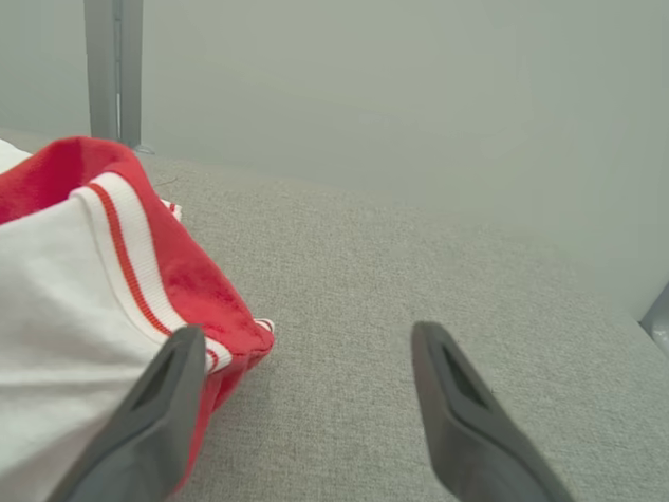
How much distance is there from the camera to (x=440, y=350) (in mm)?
97

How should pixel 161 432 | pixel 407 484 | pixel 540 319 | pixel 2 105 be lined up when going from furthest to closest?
1. pixel 2 105
2. pixel 540 319
3. pixel 407 484
4. pixel 161 432

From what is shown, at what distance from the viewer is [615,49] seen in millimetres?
767

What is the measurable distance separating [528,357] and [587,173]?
0.63 metres

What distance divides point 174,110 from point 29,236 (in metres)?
0.68

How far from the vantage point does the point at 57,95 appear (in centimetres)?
73.4

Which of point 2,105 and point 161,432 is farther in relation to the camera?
point 2,105

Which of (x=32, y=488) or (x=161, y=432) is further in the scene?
(x=32, y=488)

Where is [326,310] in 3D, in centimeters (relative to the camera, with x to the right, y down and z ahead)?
(-0.5, 3.5, 30.6)

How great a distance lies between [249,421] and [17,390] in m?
0.10

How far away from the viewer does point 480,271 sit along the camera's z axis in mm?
404

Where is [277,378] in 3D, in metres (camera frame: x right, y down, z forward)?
(-0.028, 0.063, 0.249)

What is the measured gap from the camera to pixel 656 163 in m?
0.86

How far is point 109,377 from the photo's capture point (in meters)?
0.14

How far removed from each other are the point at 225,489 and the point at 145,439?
0.14 metres

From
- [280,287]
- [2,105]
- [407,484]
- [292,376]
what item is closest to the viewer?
[407,484]

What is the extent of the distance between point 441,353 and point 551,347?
0.27 meters

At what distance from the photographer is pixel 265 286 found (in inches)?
12.24

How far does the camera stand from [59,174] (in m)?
0.18

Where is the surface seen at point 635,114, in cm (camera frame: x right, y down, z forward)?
(43.9, -19.8, 81.5)

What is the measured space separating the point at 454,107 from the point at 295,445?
26.38 inches

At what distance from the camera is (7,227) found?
0.463ft

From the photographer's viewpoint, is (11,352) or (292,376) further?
(292,376)
